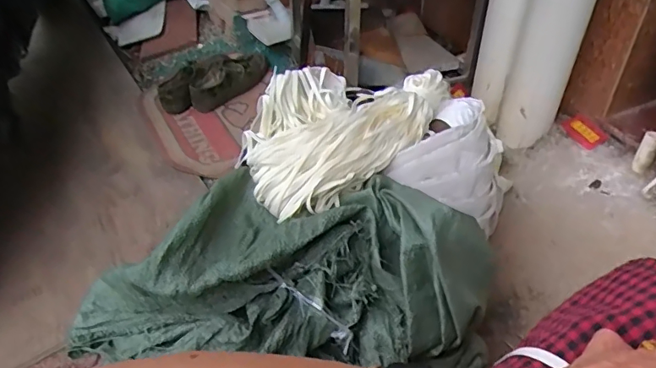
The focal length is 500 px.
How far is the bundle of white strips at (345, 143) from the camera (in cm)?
78.7
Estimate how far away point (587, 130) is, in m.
1.035
